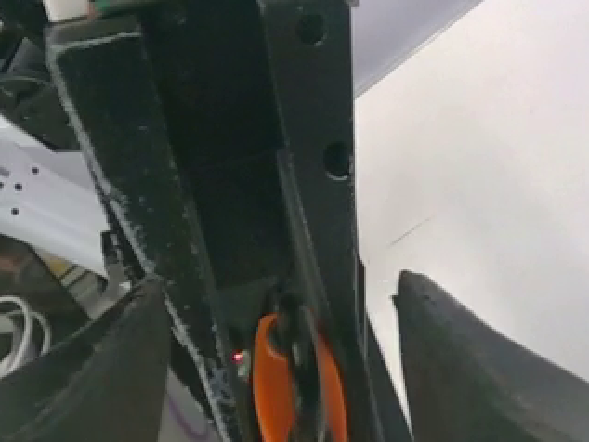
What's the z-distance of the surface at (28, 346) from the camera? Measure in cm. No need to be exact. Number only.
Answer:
90
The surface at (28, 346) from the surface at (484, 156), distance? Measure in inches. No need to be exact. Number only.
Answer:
24
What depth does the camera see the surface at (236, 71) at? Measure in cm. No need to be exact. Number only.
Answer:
17
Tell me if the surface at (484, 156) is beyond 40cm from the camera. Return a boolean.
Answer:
True
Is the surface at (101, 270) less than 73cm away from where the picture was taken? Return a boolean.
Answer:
True
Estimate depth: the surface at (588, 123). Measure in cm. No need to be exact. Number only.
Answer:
61
